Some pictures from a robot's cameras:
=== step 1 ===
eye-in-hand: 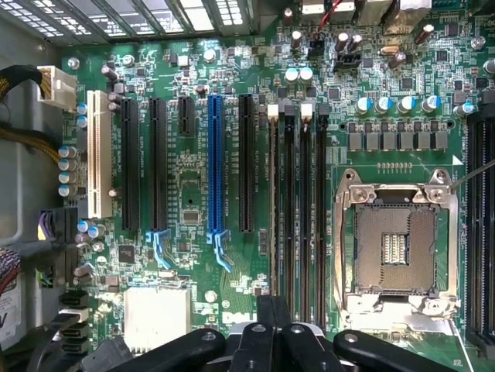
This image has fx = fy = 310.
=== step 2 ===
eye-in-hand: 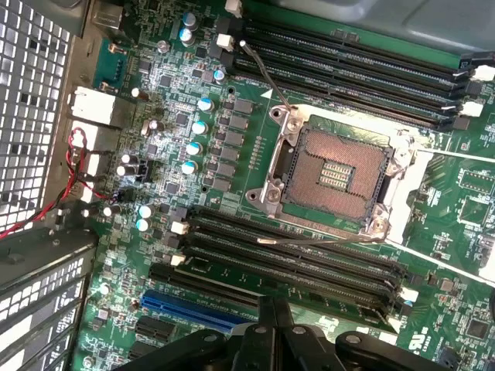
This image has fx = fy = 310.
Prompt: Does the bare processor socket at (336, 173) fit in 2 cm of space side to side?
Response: no

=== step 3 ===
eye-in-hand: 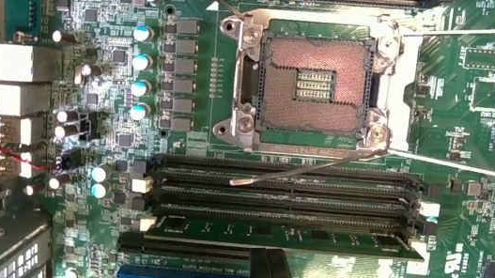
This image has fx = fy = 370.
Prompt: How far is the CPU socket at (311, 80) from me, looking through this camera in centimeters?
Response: approx. 19.9 cm

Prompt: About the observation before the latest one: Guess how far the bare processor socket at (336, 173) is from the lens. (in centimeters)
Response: approx. 19.8 cm

